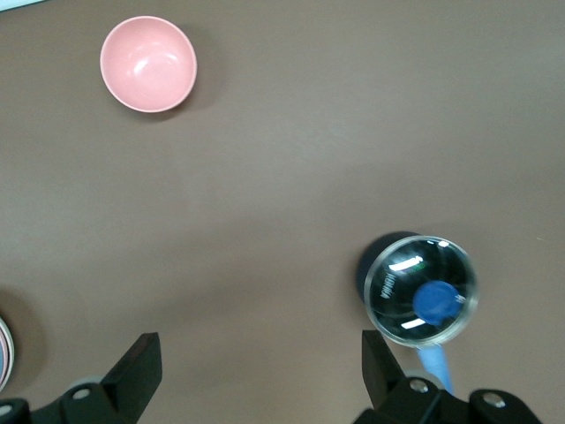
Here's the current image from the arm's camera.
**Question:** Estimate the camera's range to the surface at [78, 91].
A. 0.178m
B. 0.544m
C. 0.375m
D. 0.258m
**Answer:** B

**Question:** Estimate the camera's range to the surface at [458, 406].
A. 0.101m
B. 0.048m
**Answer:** A

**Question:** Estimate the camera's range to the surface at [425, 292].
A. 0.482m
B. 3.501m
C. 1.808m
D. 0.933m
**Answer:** A

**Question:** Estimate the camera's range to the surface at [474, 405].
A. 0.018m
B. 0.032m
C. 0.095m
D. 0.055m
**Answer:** C

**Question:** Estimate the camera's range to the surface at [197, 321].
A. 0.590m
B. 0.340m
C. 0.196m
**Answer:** A

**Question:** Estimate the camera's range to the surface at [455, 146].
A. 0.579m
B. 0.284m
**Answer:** A

